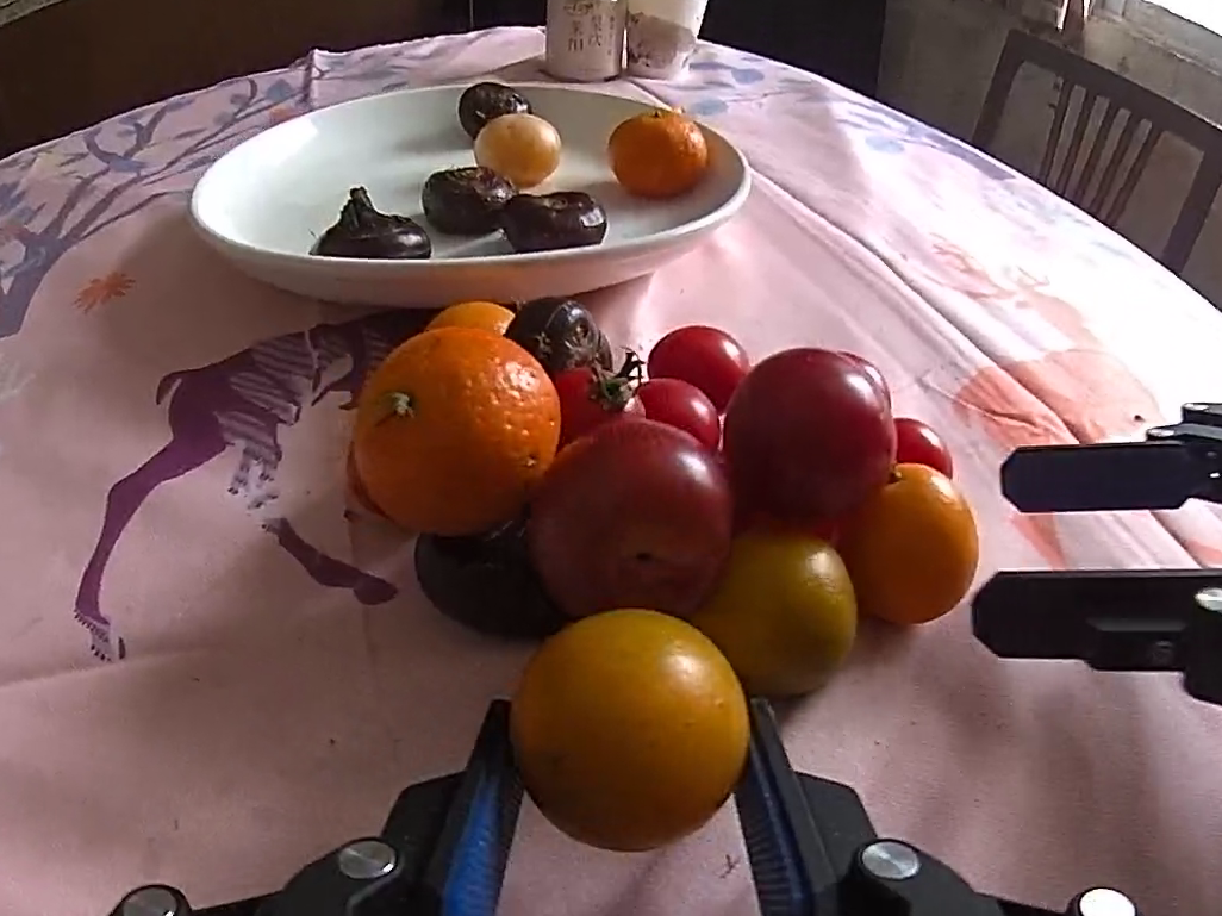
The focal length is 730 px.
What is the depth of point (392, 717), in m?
0.15
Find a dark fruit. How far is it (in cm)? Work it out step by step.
Pixel: (633, 513)
Endpoints: (529, 518), (732, 516)
Span in the image = √((732 − 529)² + (518 − 516)²) = 203 px
Real span ≈ 3.9 cm
Distance from the camera = focal length × real span ÷ span in the image = 730 × 3.9 ÷ 203 = 14.0 cm
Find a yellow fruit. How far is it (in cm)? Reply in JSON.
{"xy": [625, 712], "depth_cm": 9.6}
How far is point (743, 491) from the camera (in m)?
0.16
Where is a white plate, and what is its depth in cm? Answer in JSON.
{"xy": [275, 191], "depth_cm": 30.3}
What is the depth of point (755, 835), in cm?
9.8
